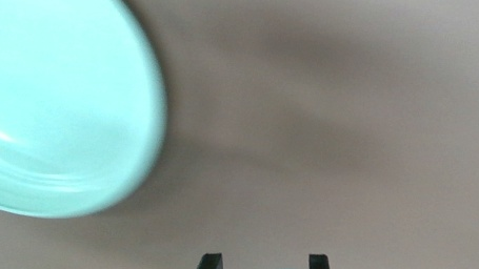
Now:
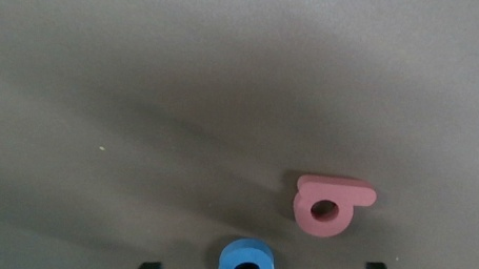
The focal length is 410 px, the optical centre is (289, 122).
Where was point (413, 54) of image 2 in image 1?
out of view
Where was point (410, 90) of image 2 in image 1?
out of view
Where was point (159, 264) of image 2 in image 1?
on the gripper
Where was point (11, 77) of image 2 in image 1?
[466, 160]
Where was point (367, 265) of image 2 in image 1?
on the gripper
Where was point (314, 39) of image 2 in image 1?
out of view
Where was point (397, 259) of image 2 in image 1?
out of view
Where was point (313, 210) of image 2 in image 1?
out of view
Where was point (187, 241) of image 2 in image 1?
out of view
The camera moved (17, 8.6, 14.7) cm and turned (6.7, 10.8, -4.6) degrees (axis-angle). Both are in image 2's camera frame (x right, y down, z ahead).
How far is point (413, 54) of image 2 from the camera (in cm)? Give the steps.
Same point in image 1: out of view, so can't triangulate
Depth by eye ~ 16.2 cm
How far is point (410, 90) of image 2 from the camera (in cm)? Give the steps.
Same point in image 1: out of view, so can't triangulate
Depth by eye ~ 16.6 cm
